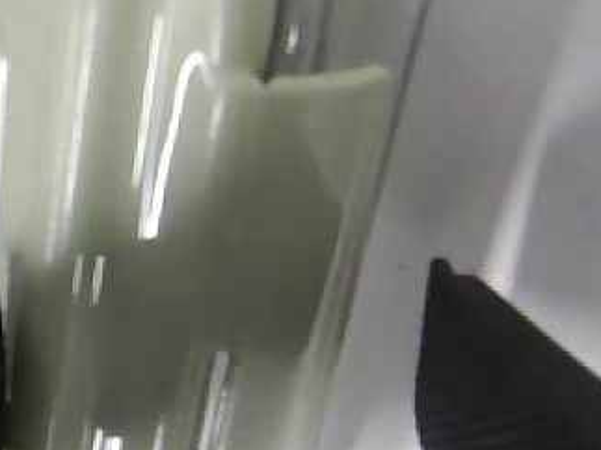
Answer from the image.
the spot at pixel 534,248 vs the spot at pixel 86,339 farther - The spot at pixel 534,248
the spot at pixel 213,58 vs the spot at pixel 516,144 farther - The spot at pixel 516,144
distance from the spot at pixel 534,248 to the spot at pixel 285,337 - 4 cm
